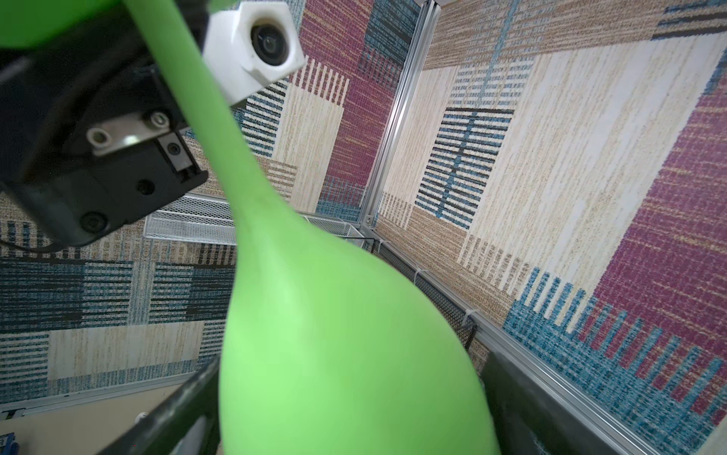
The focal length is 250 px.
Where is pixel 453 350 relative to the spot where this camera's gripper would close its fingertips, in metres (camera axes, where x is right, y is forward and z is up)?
(0.024, -0.028, 0.020)

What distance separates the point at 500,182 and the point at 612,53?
20.5 cm

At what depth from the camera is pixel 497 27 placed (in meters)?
0.486

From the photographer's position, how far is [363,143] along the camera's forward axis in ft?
2.238

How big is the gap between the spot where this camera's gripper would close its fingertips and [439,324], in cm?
4.2

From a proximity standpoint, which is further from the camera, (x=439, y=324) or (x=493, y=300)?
(x=493, y=300)

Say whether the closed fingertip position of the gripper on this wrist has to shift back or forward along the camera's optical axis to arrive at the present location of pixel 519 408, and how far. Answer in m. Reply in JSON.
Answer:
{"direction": "back", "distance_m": 0.019}

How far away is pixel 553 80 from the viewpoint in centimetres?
40.0

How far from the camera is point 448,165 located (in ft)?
1.818

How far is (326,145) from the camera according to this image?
633mm

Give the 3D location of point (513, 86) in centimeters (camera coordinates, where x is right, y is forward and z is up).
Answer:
(27.3, 45.2, 22.9)

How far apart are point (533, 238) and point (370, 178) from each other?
1.409 feet

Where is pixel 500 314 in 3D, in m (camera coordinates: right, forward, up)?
(0.246, 0.447, -0.146)

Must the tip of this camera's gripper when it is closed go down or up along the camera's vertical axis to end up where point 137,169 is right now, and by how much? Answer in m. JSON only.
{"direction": "up", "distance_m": 0.072}

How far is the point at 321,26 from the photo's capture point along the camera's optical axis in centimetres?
52.9

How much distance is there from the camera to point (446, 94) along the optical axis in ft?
1.881

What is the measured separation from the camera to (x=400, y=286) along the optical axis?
6.9 cm

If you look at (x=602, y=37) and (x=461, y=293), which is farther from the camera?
(x=461, y=293)

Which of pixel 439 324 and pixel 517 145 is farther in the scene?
pixel 517 145

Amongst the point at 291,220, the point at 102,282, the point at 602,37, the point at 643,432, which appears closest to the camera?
the point at 291,220

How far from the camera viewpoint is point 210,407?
0.264ft

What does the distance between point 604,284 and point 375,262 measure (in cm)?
42.3

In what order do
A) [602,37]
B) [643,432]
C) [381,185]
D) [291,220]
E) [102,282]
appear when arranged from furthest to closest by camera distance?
1. [381,185]
2. [102,282]
3. [602,37]
4. [643,432]
5. [291,220]

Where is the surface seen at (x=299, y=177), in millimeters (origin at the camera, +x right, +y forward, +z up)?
(-147, 625, 109)

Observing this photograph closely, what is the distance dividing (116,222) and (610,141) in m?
0.507

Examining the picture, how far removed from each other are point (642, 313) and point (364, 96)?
61.2 cm
